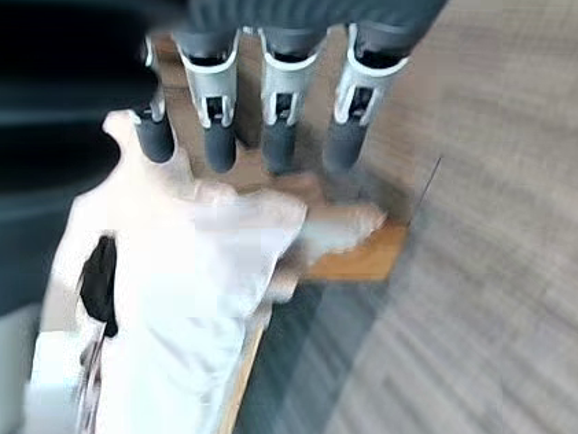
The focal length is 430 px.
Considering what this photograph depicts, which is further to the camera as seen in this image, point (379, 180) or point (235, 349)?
point (379, 180)

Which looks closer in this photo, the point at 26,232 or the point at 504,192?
the point at 26,232

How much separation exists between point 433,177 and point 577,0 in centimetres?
33.4

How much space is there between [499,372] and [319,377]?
1.745 feet

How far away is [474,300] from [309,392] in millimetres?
598

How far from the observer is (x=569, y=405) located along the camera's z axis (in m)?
0.649

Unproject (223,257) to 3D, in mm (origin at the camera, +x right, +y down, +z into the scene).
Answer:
(-114, 70, 737)

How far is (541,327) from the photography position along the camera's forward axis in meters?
0.693

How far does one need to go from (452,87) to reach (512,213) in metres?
0.274

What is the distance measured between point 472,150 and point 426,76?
0.685 feet

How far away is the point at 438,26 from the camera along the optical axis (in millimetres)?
923

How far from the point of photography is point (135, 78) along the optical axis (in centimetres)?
7.3

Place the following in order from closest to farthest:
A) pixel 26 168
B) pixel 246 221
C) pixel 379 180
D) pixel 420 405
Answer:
pixel 26 168
pixel 246 221
pixel 420 405
pixel 379 180

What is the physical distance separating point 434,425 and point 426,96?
63.0cm

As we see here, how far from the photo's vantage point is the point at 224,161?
7.50 inches

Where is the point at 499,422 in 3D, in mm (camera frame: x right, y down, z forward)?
(322, 321, 732)

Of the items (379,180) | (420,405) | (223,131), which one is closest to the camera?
(223,131)

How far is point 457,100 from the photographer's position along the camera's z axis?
34.14 inches

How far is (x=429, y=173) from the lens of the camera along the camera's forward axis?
0.910 m

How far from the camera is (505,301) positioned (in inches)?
29.36

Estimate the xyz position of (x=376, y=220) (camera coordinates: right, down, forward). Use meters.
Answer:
(0.162, 0.007, 0.860)

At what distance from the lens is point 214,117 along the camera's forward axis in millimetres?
159
